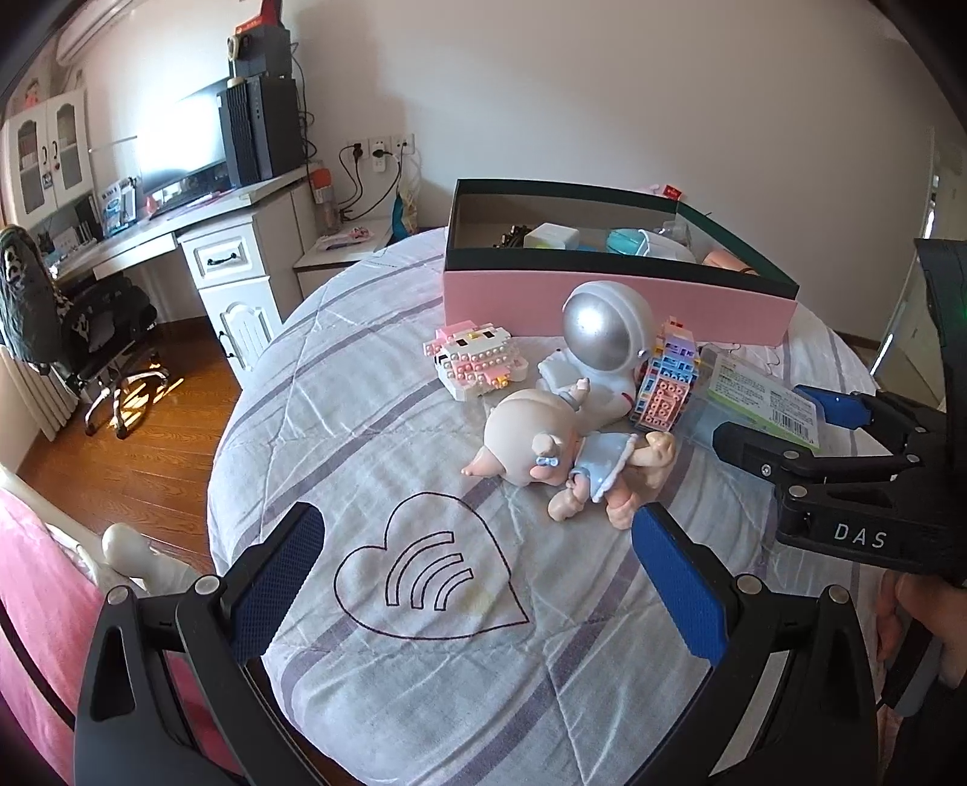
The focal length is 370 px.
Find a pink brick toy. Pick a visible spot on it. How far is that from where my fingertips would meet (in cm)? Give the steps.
Where the fingertips would meet: at (474, 495), depth ≈ 13.1 cm
Pink brick toy: at (478, 361), depth ≈ 18.0 cm
Forward = object depth - fingertip depth = 18.0 - 13.1 = 4.9 cm
Right of the fingertips ≈ 0.2 cm
Down from the fingertips ≈ -5.2 cm
Straight-line distance = √(forward² + right² + down²) = √(4.9² + 0.2² + (-5.2)²) = 7.1 cm
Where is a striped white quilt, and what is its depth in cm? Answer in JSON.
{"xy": [375, 436], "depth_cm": 17.0}
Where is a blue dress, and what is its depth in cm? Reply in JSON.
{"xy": [602, 461], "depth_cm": 13.3}
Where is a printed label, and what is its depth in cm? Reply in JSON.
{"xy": [760, 398], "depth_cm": 14.6}
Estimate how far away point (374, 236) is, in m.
1.120
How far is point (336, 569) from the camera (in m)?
0.122
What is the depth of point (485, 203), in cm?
38.0
